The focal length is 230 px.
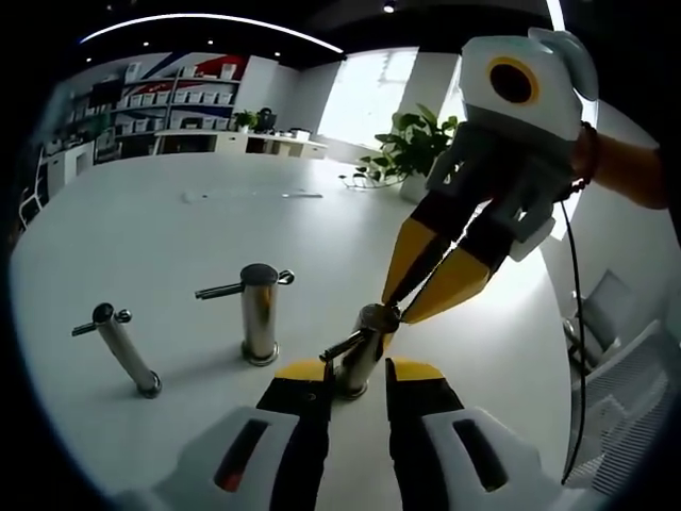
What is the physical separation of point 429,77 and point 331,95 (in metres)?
2.099

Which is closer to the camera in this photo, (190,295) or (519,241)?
(519,241)

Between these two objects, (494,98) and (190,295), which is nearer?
(494,98)

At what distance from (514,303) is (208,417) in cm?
42.8

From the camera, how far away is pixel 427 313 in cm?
10.0

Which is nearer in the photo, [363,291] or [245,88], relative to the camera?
[363,291]

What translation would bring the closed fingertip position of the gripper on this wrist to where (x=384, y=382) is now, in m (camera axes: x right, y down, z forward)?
(0.018, 0.029, 0.027)

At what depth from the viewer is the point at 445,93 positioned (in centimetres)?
205.3

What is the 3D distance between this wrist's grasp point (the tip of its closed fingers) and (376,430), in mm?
47

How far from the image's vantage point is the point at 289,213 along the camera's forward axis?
1.173ft

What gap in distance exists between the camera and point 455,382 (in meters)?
0.154

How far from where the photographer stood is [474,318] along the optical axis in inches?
9.59

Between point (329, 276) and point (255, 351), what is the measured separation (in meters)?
0.127

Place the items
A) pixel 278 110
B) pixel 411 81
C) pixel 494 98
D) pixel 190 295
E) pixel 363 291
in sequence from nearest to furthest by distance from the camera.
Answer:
pixel 494 98
pixel 190 295
pixel 363 291
pixel 411 81
pixel 278 110

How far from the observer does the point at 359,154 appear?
327.4 cm

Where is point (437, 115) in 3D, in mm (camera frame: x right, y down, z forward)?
(1011, -1757, 2208)

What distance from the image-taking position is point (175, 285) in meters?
0.150

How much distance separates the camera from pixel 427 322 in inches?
8.52

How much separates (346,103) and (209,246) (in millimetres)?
4106

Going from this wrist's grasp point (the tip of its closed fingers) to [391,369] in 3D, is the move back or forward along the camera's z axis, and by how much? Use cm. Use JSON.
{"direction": "back", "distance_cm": 2.3}

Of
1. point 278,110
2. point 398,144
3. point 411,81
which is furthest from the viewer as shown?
point 278,110

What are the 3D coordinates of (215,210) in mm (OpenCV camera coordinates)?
(-213, -75, 290)

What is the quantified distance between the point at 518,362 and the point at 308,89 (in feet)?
17.879

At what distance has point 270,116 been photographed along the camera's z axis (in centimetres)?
287.2

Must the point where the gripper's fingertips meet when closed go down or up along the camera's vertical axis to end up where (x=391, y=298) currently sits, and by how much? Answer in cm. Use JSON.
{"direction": "up", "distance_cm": 3.8}

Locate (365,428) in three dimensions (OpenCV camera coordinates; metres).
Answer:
(0.006, 0.102, 0.108)

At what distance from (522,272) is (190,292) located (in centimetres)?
71.1
